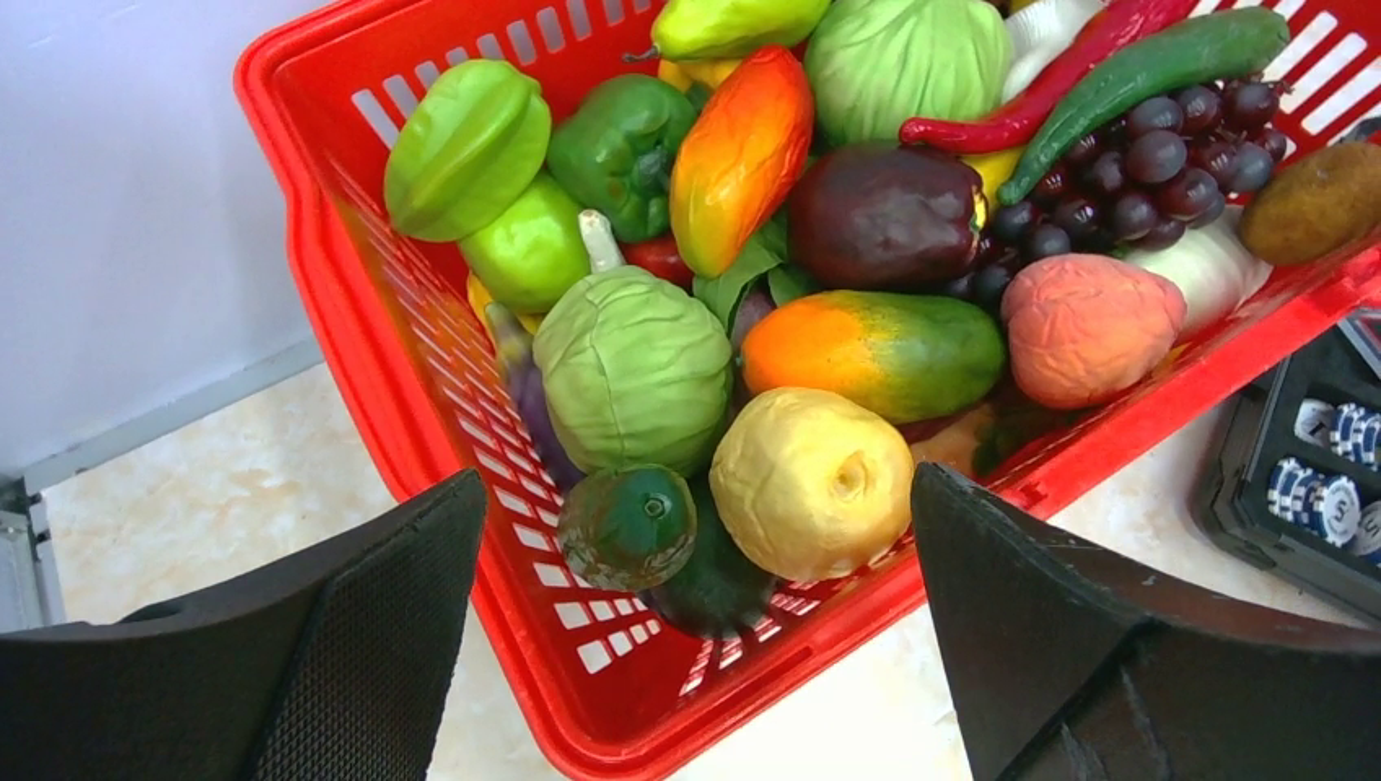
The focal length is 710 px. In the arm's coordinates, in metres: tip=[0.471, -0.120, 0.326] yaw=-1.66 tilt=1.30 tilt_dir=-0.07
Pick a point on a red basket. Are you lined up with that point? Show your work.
Red basket: at (333, 277)
Going straight down, the gripper lands at: (719, 581)
Gap right in the picture ≈ -0.131 m
Gap up in the picture ≈ 0.091 m
Picture right, in the arm's axes = (cos(yaw), sin(yaw)) = (cos(-1.66), sin(-1.66)) = (-0.089, -0.996)
Picture up, in the arm's axes = (-sin(yaw), cos(yaw)) = (0.996, -0.089)
Move = gap right × picture right + gap up × picture up = -0.131 × (-0.089, -0.996) + 0.091 × (0.996, -0.089) = (0.102, 0.122) m
New position = tip + move = (0.471, -0.120) + (0.102, 0.122) = (0.573, 0.002) m
Length of the move = √(0.102² + 0.122²) = 0.159 m
Lined up (within 0.02 m)? 0.159 ≥ 0.02, so no
